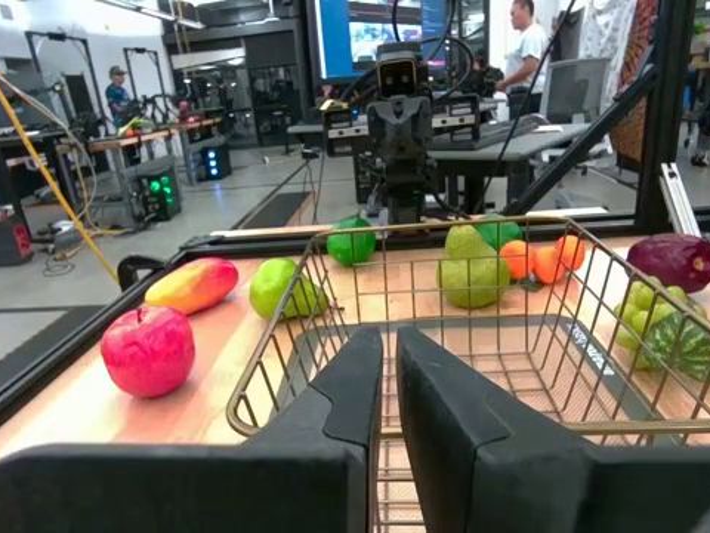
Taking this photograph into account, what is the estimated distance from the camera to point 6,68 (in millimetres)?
4119

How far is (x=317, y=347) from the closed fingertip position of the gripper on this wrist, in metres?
0.39

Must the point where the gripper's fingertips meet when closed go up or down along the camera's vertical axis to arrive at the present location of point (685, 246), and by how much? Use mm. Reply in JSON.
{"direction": "up", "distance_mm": 41}

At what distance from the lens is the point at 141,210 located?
4522 millimetres

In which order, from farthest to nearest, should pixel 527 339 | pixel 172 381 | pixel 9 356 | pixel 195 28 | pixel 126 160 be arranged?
pixel 195 28 > pixel 126 160 > pixel 9 356 > pixel 527 339 > pixel 172 381

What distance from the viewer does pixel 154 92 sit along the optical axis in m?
5.22

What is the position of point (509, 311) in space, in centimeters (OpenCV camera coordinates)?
(16.7, 4.9, 52.3)

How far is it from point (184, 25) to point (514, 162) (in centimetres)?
514.7

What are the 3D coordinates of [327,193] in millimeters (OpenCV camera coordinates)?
(-271, -713, 4679)

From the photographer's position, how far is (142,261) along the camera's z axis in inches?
27.54

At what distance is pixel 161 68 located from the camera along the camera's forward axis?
5.24 meters

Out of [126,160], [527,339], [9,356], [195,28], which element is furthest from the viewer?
[195,28]

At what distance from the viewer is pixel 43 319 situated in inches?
104.97

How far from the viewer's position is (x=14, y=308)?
284.8 centimetres

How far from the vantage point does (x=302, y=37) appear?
1.32m

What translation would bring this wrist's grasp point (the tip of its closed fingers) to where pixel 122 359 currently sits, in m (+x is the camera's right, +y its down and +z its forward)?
(-0.199, 0.056, 0.277)

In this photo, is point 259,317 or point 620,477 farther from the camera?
point 259,317

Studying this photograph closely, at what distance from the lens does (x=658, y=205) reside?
703mm

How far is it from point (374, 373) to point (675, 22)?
0.76 meters

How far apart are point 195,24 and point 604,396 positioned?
5771 mm

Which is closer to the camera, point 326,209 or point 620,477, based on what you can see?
point 620,477

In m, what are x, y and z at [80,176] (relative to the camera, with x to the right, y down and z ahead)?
(-2.369, -0.772, 4.057)

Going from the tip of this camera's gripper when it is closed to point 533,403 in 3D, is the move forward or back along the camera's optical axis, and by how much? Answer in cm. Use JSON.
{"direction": "forward", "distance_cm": 26.2}

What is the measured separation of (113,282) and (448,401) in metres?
3.47

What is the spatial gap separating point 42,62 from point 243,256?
4816 millimetres

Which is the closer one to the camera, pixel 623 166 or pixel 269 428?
pixel 269 428

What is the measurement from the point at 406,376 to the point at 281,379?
1.171 feet
